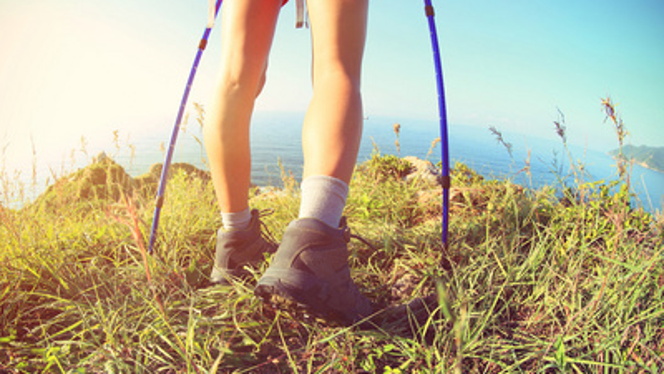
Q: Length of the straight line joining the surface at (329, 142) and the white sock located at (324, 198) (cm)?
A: Roughly 9.0 centimetres in a straight line.
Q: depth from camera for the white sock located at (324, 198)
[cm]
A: It's roughly 63.2 centimetres from the lens.
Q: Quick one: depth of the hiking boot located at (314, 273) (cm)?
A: Approximately 61.8 centimetres.
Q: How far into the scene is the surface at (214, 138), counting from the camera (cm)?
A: Approximately 74.4 centimetres.
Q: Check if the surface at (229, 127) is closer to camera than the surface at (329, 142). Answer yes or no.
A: No
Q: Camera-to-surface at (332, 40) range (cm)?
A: Looks like 67.5 centimetres.
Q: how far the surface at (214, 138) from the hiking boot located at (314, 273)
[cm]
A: Somewhere around 31.5 centimetres.
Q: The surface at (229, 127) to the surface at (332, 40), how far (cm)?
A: Estimated: 23.8 centimetres.
